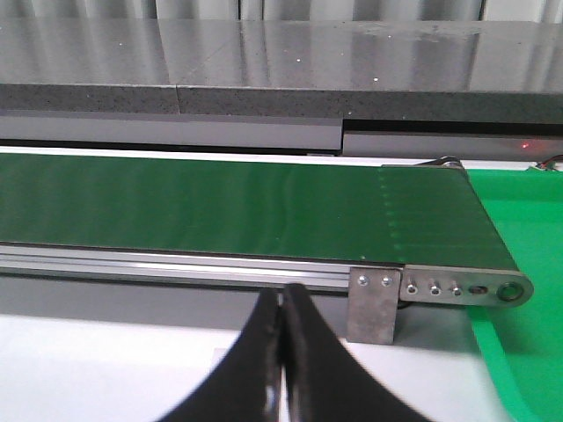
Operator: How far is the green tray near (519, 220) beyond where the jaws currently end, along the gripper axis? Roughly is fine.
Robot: Roughly 31cm.
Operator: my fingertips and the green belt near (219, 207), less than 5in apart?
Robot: no
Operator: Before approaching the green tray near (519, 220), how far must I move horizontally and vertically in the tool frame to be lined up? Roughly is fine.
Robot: The gripper should go 25cm to the right and 10cm down.
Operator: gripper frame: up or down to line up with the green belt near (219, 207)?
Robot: It's down in the gripper's frame.
